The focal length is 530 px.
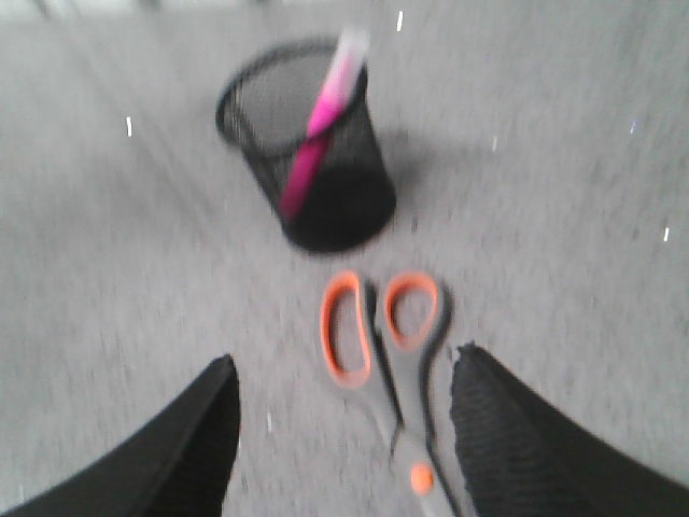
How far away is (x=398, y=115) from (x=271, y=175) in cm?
15.6

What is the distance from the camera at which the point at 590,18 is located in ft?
1.39

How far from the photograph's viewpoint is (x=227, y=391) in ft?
0.33

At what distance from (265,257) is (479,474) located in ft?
0.89

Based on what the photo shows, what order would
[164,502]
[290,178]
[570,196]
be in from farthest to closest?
[570,196]
[290,178]
[164,502]

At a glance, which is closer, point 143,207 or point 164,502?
point 164,502

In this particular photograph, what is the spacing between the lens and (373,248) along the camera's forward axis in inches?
13.33

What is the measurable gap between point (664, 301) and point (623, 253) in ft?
0.11

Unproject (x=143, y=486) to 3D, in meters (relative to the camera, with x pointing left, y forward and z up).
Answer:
(0.026, 0.068, -0.031)

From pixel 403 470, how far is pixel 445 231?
0.15 meters

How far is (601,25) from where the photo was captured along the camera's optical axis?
41.5 centimetres

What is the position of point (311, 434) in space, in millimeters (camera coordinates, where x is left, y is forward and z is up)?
(19, 273, -97)

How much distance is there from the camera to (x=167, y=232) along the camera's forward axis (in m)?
0.40

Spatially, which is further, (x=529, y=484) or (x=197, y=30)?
(x=197, y=30)

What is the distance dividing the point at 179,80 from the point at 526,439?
0.53 meters

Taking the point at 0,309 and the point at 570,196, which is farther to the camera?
the point at 0,309

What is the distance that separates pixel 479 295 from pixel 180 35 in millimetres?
470

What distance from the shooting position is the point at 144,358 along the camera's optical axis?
33.2 cm

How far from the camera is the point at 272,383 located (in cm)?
29.7

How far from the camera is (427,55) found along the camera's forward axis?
450 millimetres

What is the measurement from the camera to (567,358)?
10.33 inches

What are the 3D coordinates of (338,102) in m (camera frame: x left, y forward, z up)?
(0.005, 0.282, 0.077)

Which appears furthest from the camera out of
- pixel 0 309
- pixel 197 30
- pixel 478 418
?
pixel 197 30
